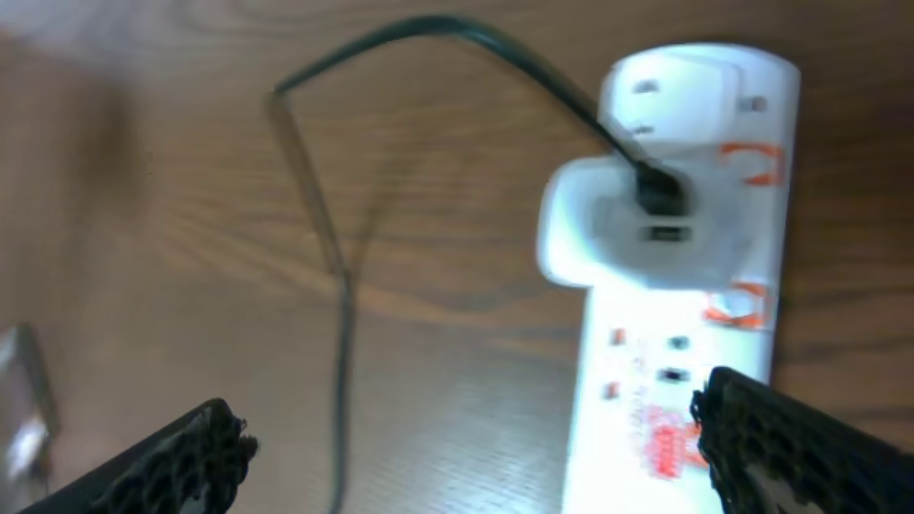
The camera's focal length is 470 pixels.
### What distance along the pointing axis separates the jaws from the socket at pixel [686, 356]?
7.5 centimeters from the fingertips.

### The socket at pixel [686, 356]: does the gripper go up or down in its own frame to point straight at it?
Shift down.

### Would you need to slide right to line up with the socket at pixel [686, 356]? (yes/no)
yes

